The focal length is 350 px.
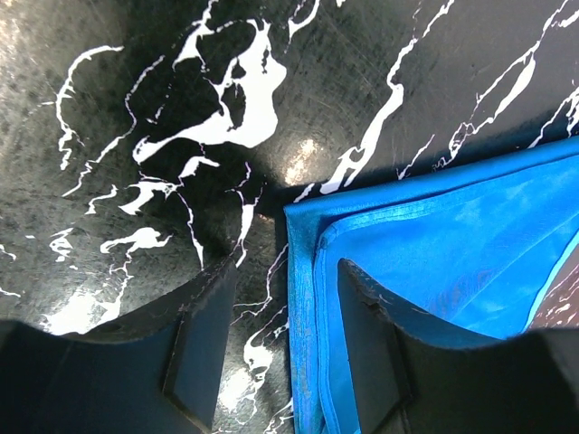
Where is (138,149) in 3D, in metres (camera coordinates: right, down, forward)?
(-0.048, -0.022, 0.112)

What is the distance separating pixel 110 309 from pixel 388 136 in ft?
0.44

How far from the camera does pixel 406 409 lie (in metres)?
0.07

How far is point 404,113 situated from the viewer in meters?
0.14

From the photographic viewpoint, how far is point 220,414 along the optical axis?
0.21 metres

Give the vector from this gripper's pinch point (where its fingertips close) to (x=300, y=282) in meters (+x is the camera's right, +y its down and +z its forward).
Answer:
(0.007, 0.009, 0.014)

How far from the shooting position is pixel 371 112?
0.454 ft

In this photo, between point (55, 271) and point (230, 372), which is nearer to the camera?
point (55, 271)

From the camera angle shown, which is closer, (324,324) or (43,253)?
(43,253)

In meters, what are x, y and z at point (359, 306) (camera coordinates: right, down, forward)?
(0.020, 0.025, 0.102)

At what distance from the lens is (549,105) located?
0.18 m

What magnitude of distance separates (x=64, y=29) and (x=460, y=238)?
7.88 inches

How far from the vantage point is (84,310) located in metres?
0.14

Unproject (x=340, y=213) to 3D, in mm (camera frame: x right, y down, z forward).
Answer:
(21, -3, 152)

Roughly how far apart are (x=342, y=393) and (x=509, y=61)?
21.2 centimetres

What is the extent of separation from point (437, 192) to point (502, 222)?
0.238 feet

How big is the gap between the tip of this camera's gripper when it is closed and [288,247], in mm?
13

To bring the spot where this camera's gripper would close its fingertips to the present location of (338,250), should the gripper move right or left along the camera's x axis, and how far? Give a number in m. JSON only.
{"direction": "right", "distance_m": 0.024}

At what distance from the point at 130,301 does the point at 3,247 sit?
47 millimetres

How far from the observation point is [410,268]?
0.645 feet

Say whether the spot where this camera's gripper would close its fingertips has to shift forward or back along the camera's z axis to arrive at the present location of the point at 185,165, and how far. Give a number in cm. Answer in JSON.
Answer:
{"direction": "back", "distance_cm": 2.9}

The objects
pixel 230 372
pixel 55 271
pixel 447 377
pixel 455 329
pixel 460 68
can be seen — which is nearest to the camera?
pixel 447 377

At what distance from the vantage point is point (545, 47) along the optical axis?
0.16 meters

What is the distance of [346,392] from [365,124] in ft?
0.60

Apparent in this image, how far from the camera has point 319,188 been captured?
0.488 feet

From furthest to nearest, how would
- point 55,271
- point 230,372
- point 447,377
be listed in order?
point 230,372 → point 55,271 → point 447,377

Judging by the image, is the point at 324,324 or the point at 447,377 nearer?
the point at 447,377
